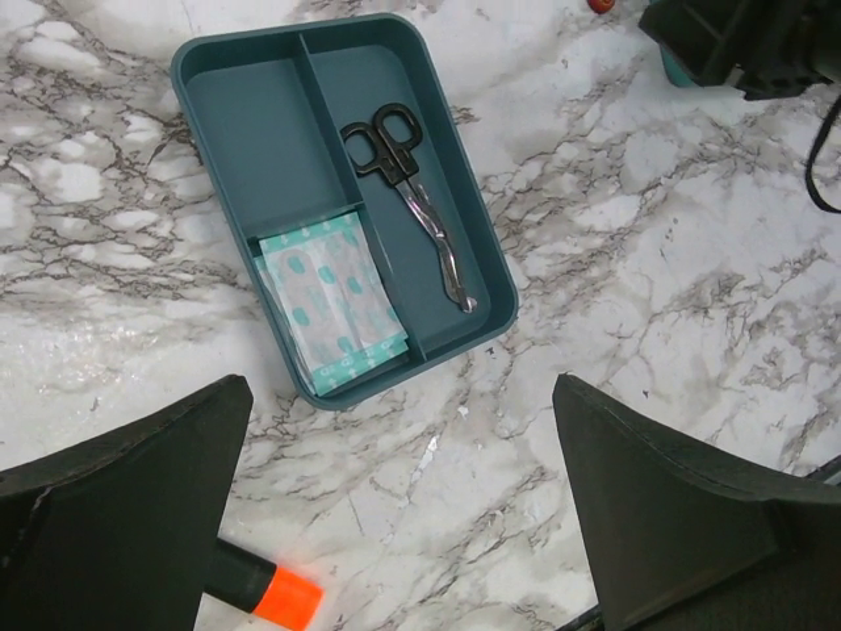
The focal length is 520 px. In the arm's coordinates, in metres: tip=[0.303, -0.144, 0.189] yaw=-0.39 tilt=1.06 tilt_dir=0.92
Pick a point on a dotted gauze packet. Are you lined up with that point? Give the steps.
Dotted gauze packet: pixel (346, 329)
Where the gripper would land if lowered straight down: (301, 387)
Gap right in the picture ≈ 0.030 m
Gap up in the picture ≈ 0.036 m
Picture right, in the arm's axes = (cos(yaw), sin(yaw)) = (cos(-0.39), sin(-0.39)) = (0.925, -0.380)
Picture up, in the arm's axes = (-sin(yaw), cos(yaw)) = (0.380, 0.925)
Move = gap right * picture right + gap up * picture up = 0.030 * (0.925, -0.380) + 0.036 * (0.380, 0.925) = (0.041, 0.022) m
Target = tip + move = (0.303, -0.144) + (0.041, 0.022) = (0.344, -0.122) m
Length of the move = sqrt(0.041^2 + 0.022^2) = 0.047 m
Lined up (within 0.02 m)? 0.047 >= 0.02, so no
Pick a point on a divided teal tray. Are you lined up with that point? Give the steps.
Divided teal tray: pixel (267, 97)
Where the gripper would land if lowered straight down: (301, 387)
Gap right in the picture ≈ -0.022 m
Gap up in the picture ≈ 0.176 m
Picture right, in the arm's axes = (cos(yaw), sin(yaw)) = (cos(-0.39), sin(-0.39)) = (0.925, -0.380)
Picture up, in the arm's axes = (-sin(yaw), cos(yaw)) = (0.380, 0.925)
Move = gap right * picture right + gap up * picture up = -0.022 * (0.925, -0.380) + 0.176 * (0.380, 0.925) = (0.047, 0.171) m
Target = tip + move = (0.303, -0.144) + (0.047, 0.171) = (0.350, 0.027) m
Length of the move = sqrt(0.047^2 + 0.171^2) = 0.177 m
Lined up (within 0.02 m)? 0.177 >= 0.02, so no
